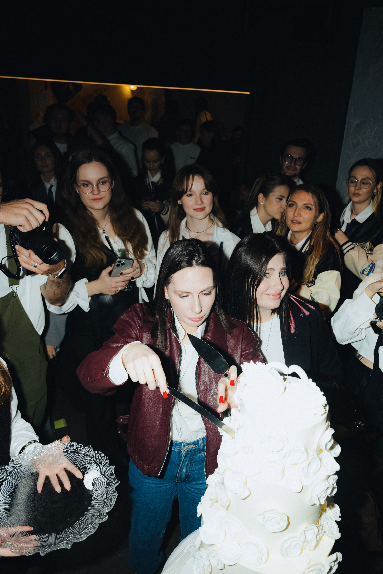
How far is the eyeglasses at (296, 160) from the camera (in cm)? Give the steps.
Edge pixels: (283, 157), (304, 162)
Real size ≈ 13.7 cm
Size in pixels = √((304 - 283)² + (162 - 157)²) = 22 px
Focal length ≈ 480 px
Distance from the camera = focal length × real size / size in pixels = 480 × 13.7 / 22 = 298.9 cm
